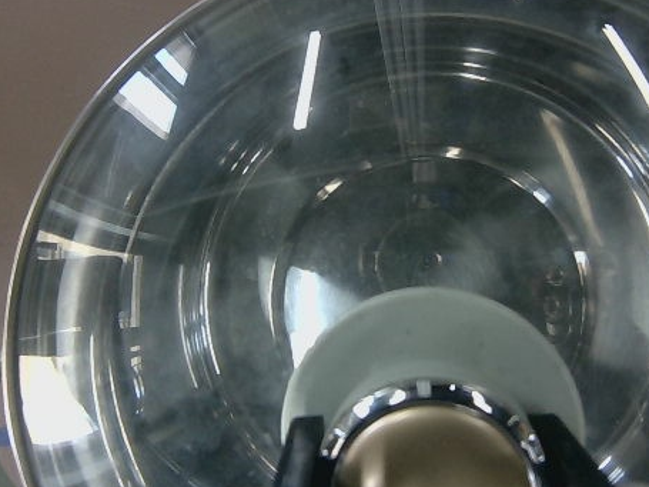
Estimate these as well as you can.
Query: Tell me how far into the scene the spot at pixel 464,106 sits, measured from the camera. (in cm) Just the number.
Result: 24.1
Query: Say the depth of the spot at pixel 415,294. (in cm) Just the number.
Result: 15.7
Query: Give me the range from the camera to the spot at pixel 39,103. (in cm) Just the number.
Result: 33.5
